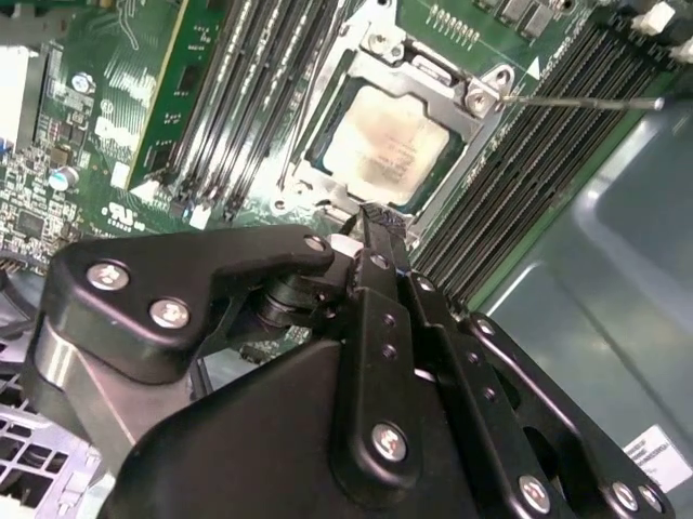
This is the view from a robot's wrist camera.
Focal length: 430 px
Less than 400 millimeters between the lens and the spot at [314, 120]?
Yes
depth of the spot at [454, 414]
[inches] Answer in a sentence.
The spot at [454, 414] appears at a camera distance of 3.2 inches.
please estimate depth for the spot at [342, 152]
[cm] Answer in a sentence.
Measured from the camera, the spot at [342, 152] is 18.1 centimeters away.
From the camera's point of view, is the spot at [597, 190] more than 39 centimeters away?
No
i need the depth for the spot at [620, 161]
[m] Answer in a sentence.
Measured from the camera, the spot at [620, 161] is 0.187 meters away.
